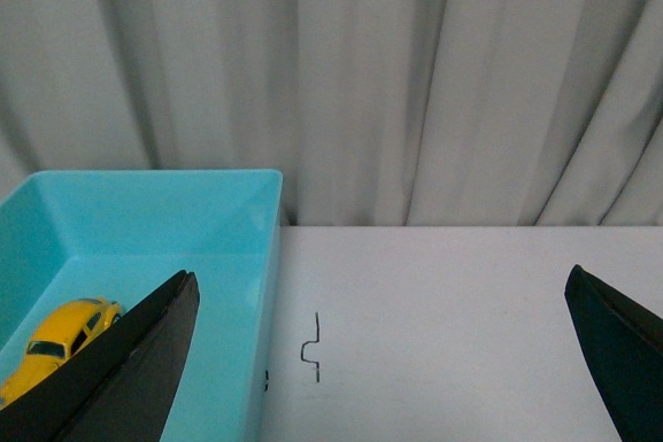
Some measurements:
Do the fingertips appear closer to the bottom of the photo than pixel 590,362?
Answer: No.
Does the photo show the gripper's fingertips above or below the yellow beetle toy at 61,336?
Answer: Above.
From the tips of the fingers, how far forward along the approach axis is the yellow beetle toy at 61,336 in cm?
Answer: 16.2 centimeters.
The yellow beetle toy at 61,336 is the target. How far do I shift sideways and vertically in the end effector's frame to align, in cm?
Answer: Left by 21.5 centimeters, down by 20.8 centimeters.
